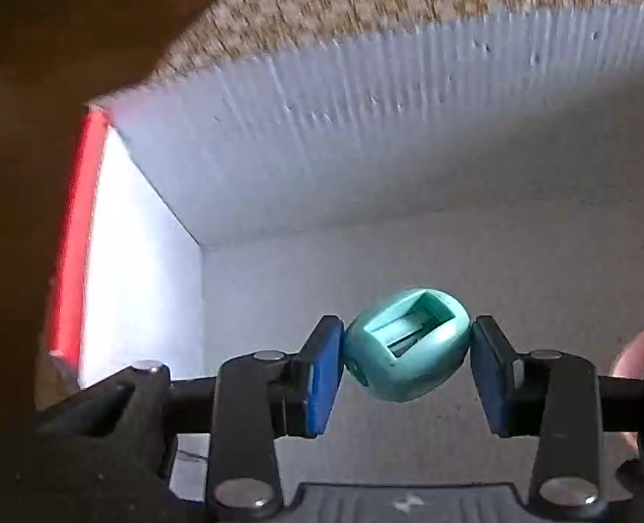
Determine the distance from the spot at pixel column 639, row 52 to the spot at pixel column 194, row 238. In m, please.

0.201 meters

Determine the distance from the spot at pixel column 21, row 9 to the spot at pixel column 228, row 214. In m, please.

1.512 meters

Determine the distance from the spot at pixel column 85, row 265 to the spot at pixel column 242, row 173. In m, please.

0.080 meters

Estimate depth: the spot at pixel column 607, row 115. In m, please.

0.190 meters

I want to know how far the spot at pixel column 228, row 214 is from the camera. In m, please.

0.235 meters

